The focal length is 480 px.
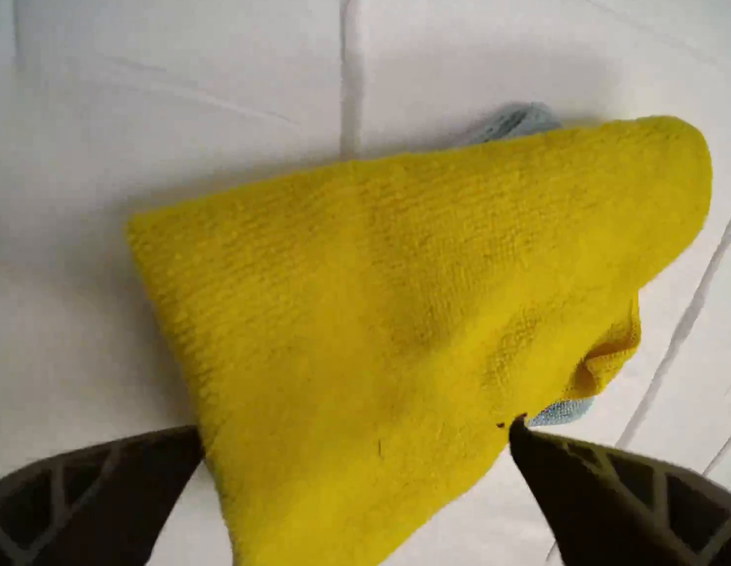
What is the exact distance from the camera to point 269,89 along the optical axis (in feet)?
0.416

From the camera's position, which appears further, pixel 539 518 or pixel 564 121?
pixel 539 518

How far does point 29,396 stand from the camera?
14.2 cm

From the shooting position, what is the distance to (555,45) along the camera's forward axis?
151mm

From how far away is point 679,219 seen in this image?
5.86 inches

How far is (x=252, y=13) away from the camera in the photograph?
0.119m

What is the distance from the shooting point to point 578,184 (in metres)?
0.126

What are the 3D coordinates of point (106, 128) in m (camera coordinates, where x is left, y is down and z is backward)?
(0.067, -0.040, -0.118)

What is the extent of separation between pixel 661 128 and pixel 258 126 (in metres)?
0.120

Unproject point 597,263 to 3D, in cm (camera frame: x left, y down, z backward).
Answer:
(-6.9, -0.6, -14.0)

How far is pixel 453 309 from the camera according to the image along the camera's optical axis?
0.117 meters

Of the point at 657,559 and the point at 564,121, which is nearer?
the point at 657,559

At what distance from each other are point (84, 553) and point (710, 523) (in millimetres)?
97

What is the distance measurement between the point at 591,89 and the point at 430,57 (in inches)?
2.56

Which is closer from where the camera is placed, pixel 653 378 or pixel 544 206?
pixel 544 206

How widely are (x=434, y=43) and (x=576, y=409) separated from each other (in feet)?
0.596

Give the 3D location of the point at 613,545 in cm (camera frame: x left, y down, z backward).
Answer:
(-4.1, 4.3, -7.1)

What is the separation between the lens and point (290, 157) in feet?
0.448

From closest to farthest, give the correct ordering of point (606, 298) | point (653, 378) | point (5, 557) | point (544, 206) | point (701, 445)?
point (5, 557) < point (544, 206) < point (606, 298) < point (653, 378) < point (701, 445)

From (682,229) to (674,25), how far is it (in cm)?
8.2

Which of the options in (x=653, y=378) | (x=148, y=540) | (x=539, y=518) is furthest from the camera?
(x=539, y=518)

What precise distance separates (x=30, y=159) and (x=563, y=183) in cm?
13.9

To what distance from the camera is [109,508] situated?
0.241ft
